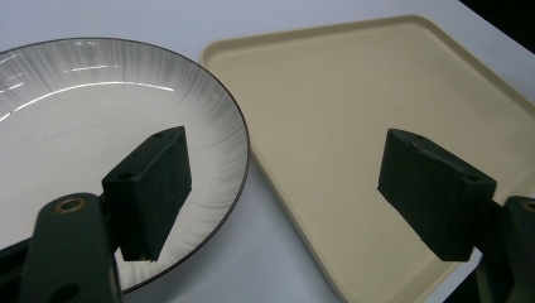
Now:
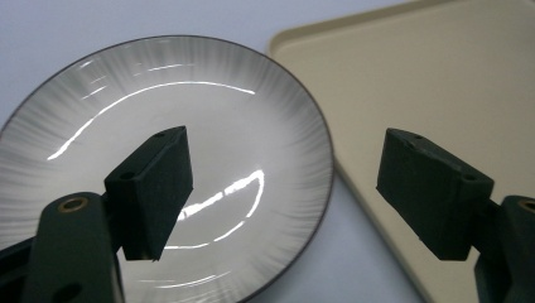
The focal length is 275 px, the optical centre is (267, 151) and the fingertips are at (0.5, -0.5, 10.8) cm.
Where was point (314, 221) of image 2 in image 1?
[226, 209]
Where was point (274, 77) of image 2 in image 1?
[203, 82]
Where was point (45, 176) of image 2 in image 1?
out of view
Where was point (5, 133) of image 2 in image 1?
out of view
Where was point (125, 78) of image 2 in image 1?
[50, 76]
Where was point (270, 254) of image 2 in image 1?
[184, 239]
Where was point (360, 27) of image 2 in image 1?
[290, 43]
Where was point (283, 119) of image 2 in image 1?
[210, 120]
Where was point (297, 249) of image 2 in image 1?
[208, 233]
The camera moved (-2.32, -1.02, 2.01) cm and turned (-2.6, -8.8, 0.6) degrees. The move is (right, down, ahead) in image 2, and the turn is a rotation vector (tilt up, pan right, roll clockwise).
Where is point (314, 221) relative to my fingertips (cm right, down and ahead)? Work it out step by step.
Same point in image 1: (226, 209)
Lens distortion: small
Corrected for the turn = (226, 209) rotated by (2.6, 8.8, -0.6) degrees = (269, 196)
Shift in x = 269 - 314 = -45 px
Pixels from centre = 269 - 267 = 2 px
Depth = (focal length × move right - pixels from centre × move ahead) / shift = (275 × (-2.32) - 2 × 2.01) / (-45) = (-638 - 4.02) / (-45) = -642.02 / (-45) = 14.3 cm
Right of the camera = (x - centre x) × depth / focal length = (314 - 267) × 14.3 / 275 = 2.4 cm
Down from the camera = (y - centre y) × depth / focal length = (221 - 151) × 14.3 / 275 = 3.6 cm
Offset = (right, down, depth) - fingertips = (2.4, 3.6, 14.3) - (0.5, -0.5, 10.8) = (1.9, 4.1, 3.5) cm
Between the fingers? no
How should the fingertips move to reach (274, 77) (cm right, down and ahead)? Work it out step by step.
Same point in image 1: (203, 82)
Lens distortion: small
Corrected for the turn = (203, 82) rotated by (2.6, 8.8, -0.6) degrees = (245, 71)
Shift in x = 245 - 274 = -29 px
Pixels from centre = 245 - 267 = -22 px
Depth = (focal length × move right - pixels from centre × move ahead) / shift = (275 × (-2.32) - (-22) × 2.01) / (-29) = (-638 - (-44.22)) / (-29) = -593.78 / (-29) = 20.5 cm
Right of the camera = (x - centre x) × depth / focal length = (274 - 267) × 20.5 / 275 = 0.5 cm
Down from the camera = (y - centre y) × depth / focal length = (77 - 151) × 20.5 / 275 = -5.5 cm
Offset = (right, down, depth) - fingertips = (0.5, -5.5, 20.5) - (0.5, -0.5, 10.8) = (0.0, -5.0, 9.7) cm
Between the fingers? no
